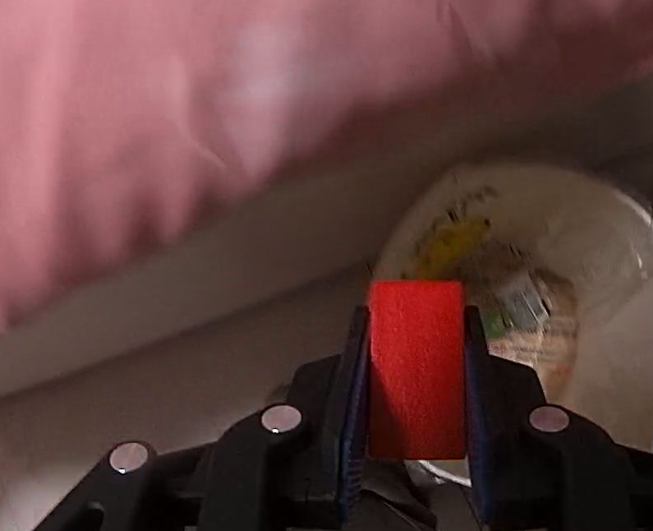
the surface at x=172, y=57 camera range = 11.9 centimeters
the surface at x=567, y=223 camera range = 40.0 centimeters
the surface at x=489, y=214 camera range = 43.5 centimeters
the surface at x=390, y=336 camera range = 10.4 centimeters
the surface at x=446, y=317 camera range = 10.3 centimeters
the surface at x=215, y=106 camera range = 12.5 centimeters
